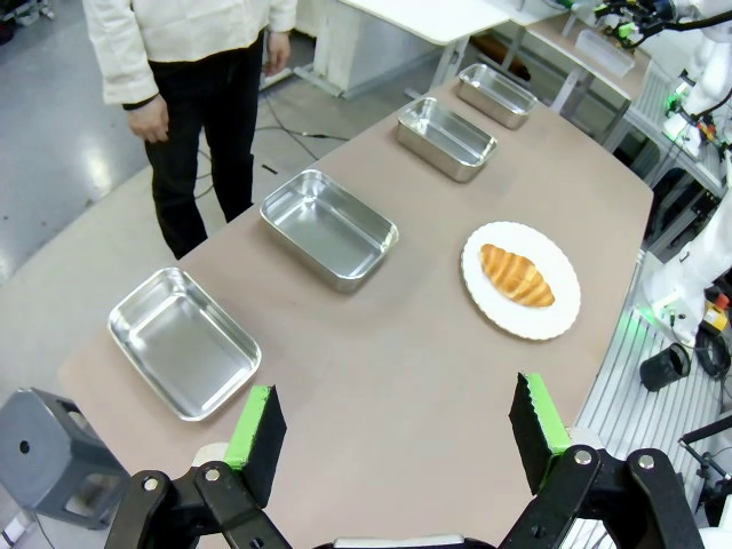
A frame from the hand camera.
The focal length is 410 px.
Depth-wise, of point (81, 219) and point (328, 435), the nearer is point (328, 435).
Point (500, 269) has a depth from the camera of 63.4cm.
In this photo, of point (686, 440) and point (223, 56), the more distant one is point (223, 56).
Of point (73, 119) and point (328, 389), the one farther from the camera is point (73, 119).
